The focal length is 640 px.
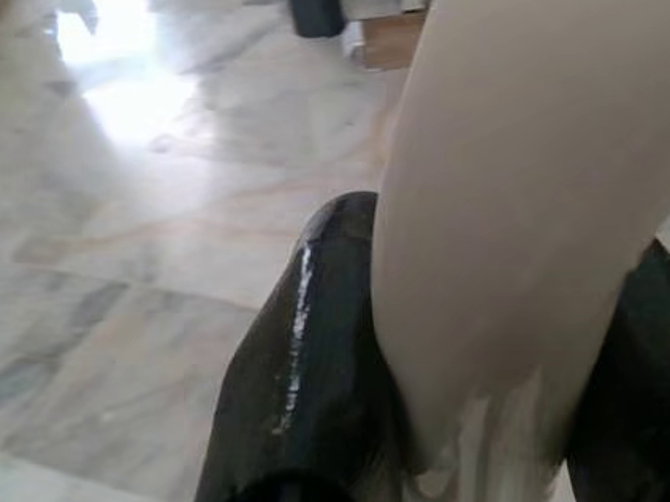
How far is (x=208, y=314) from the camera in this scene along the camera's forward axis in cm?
99.2

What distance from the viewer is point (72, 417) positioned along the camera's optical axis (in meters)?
0.93

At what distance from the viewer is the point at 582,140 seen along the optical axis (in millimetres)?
72

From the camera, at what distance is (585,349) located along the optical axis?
0.207ft

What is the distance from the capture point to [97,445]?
894mm

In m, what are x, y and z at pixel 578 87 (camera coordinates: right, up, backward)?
(0.027, 0.018, -0.069)

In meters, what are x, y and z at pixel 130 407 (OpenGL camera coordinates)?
(-0.280, -0.216, -0.917)

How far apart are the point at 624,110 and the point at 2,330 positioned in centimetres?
113.1

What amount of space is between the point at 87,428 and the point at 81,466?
5.1 centimetres

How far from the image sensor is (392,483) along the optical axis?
2.42 inches

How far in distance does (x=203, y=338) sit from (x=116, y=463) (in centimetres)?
19.9

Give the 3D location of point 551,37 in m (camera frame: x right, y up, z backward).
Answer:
(0.024, 0.024, -0.069)

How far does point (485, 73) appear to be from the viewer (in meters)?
0.07

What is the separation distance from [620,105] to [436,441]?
4.2 centimetres

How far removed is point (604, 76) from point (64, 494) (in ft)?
3.10

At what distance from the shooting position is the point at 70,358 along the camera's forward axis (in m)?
0.99

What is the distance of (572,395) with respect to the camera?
64mm
